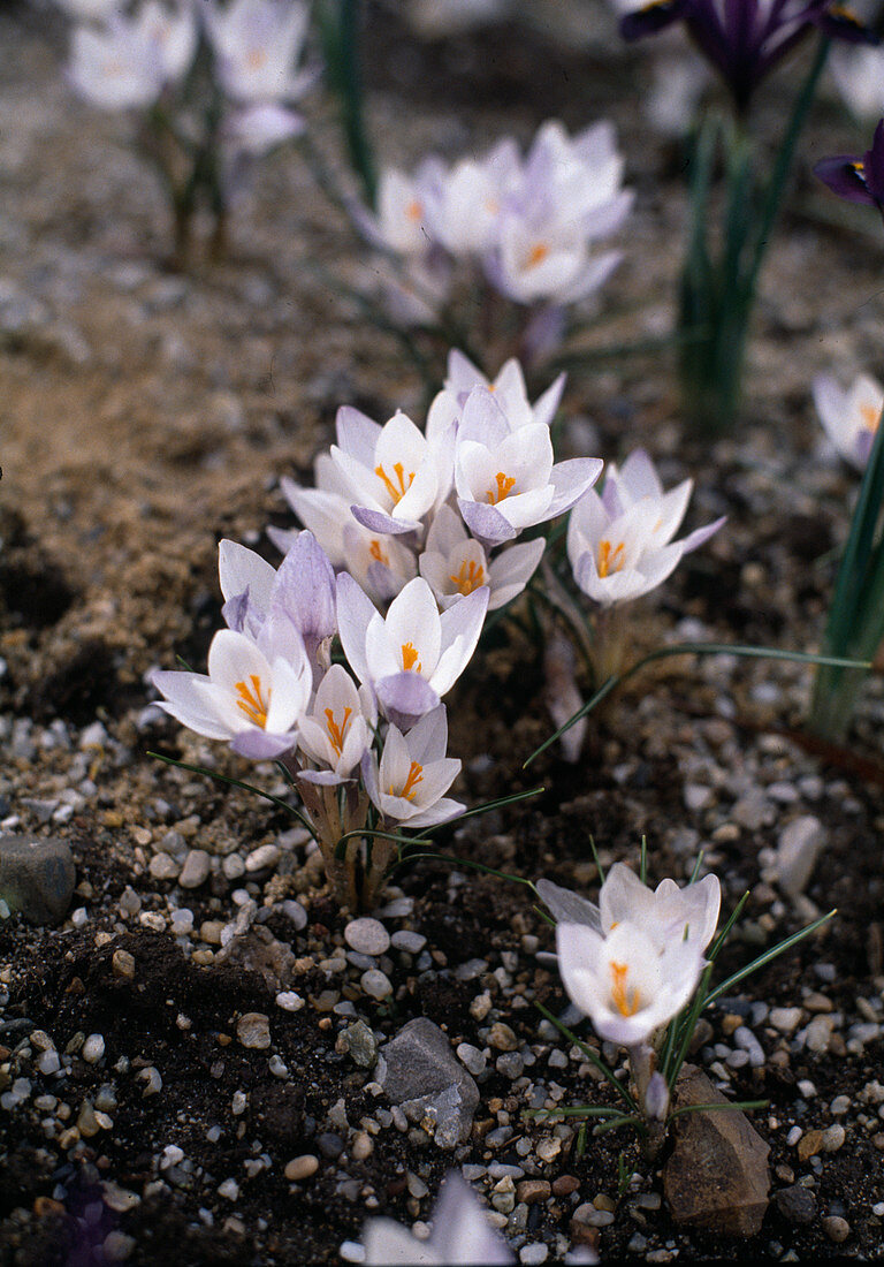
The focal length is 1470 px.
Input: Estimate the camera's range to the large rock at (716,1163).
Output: 40.1 centimeters.
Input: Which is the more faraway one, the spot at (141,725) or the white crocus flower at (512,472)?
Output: The spot at (141,725).
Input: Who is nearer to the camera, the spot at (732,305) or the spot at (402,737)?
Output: The spot at (402,737).
